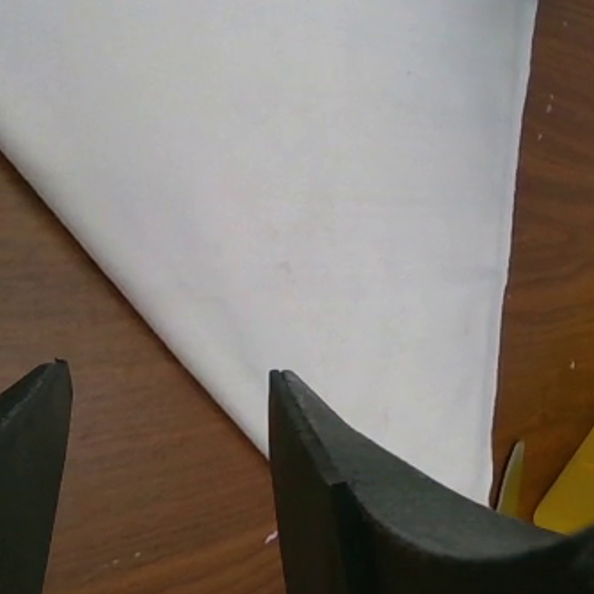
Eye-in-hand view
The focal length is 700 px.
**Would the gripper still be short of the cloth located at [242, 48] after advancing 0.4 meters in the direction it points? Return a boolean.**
False

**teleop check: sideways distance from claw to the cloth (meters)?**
0.024 right

